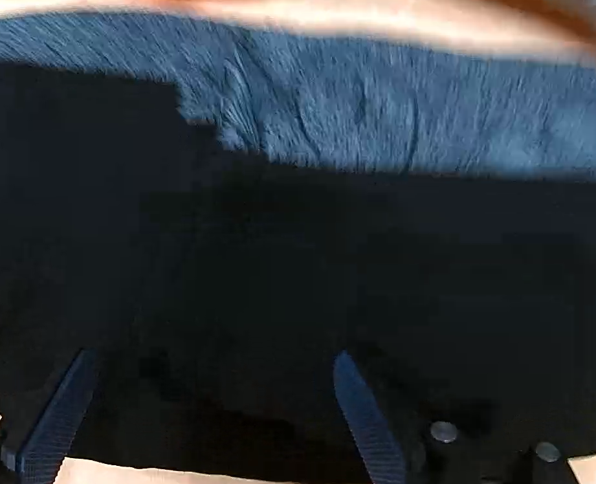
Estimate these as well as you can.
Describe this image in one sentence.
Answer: A close wrist-camera view of a large, nearly black area with a fuzzy blue textured strip across the top, pale surface peeking out at the edges, and two ridged dark blue gripper fingers at the bottom.
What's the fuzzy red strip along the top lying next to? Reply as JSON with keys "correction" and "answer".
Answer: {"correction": "the fuzzy strip is blue, not red", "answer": "a large, nearly black area just below it"}
How much distance separates the camera from pixel (x=353, y=186)?
Answer: 16.8 cm
